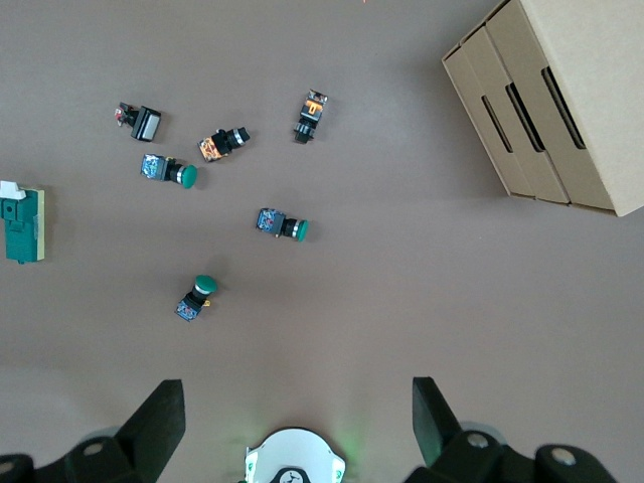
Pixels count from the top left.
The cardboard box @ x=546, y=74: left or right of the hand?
right
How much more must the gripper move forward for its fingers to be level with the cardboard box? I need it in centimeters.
23 cm
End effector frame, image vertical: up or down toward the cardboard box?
up
